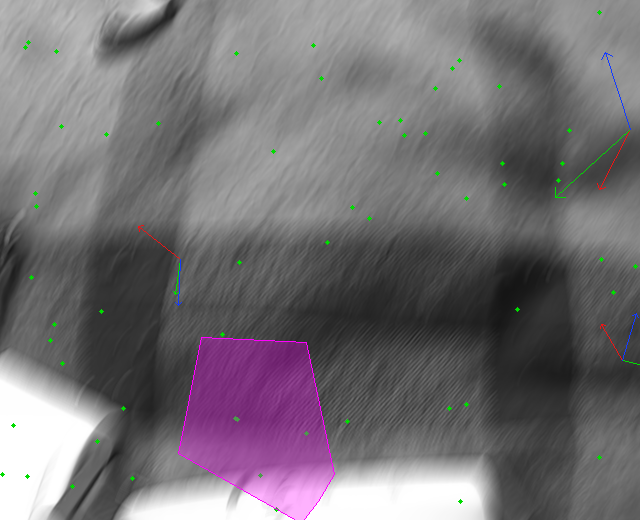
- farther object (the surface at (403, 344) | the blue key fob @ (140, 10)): the blue key fob @ (140, 10)
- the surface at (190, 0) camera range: 0.16 metres
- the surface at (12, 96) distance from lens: 0.15 metres
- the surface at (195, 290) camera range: 0.13 metres
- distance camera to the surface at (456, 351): 0.13 metres
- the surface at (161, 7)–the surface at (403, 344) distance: 0.14 metres
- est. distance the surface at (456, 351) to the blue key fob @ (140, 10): 0.15 metres
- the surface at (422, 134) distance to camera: 0.14 metres
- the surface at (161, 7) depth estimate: 0.16 metres
